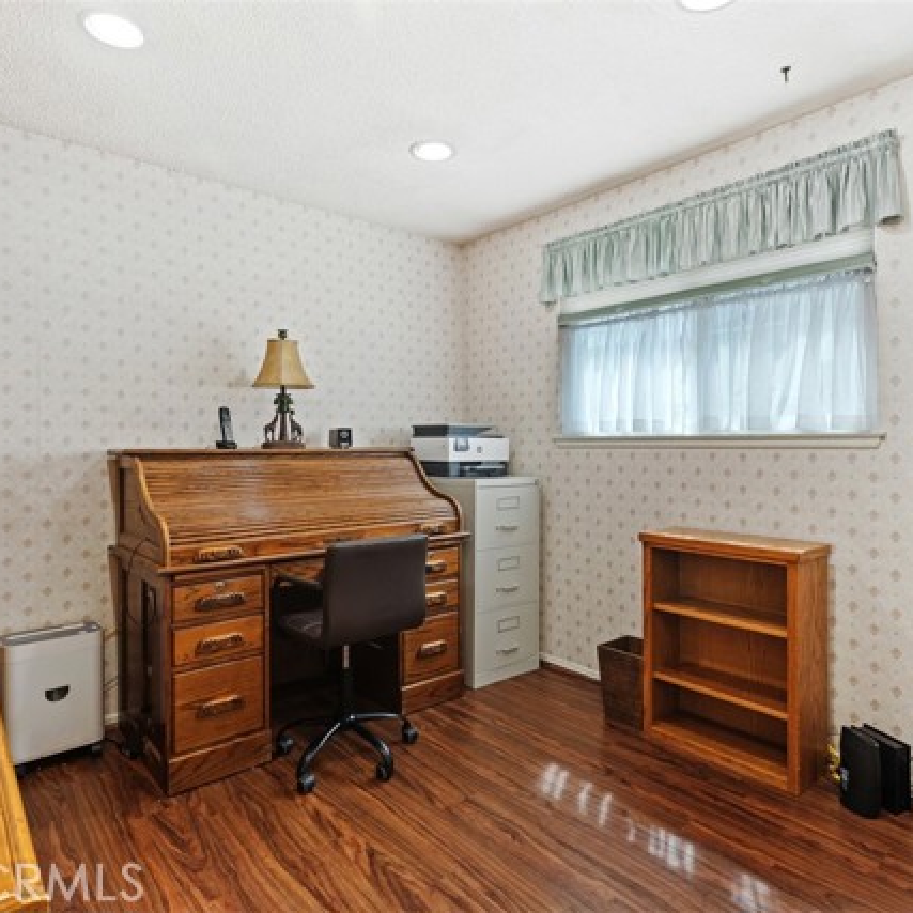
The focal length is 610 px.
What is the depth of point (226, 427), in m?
2.665
